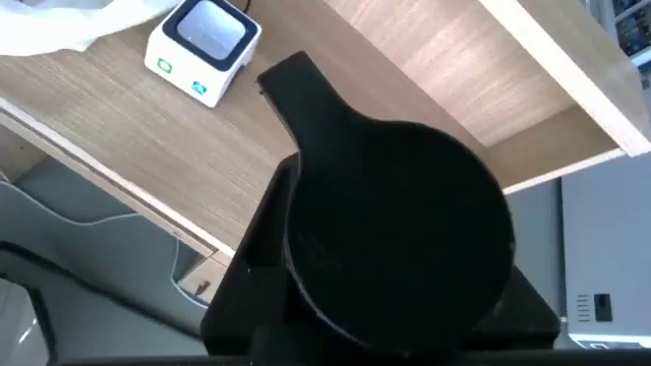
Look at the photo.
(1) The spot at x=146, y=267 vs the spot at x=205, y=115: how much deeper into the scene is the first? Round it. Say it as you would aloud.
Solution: fifty-two centimetres
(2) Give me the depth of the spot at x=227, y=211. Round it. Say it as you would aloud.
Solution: thirty-nine centimetres
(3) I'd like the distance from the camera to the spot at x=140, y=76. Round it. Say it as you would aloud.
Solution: forty centimetres
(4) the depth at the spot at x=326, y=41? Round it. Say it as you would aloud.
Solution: fifty-nine centimetres
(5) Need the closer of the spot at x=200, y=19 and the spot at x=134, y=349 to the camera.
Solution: the spot at x=200, y=19
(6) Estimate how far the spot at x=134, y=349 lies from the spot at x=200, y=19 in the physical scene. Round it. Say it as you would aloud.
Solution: eighty-nine centimetres
